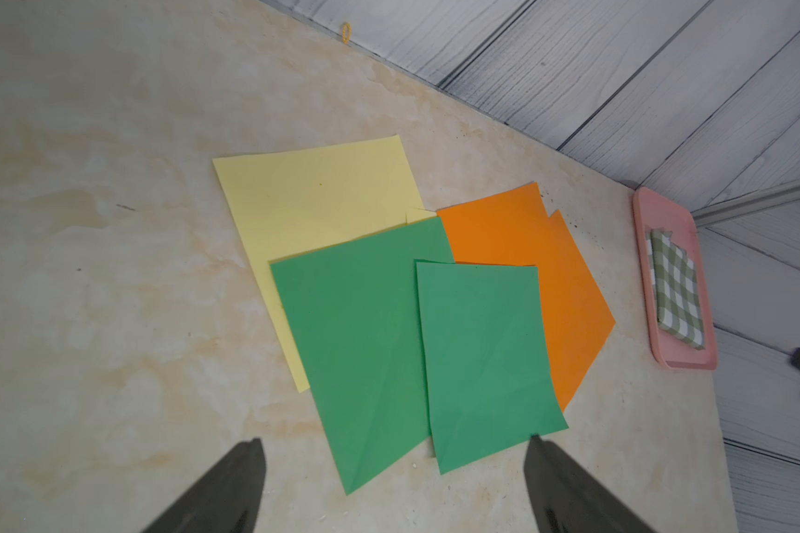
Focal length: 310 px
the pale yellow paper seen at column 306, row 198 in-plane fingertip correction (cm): left by 7, up by 2
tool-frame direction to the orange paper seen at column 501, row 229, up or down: down
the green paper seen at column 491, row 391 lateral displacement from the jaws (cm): right by 11
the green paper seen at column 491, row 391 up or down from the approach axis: down
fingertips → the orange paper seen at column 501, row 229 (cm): 35
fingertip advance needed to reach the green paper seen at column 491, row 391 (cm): 18
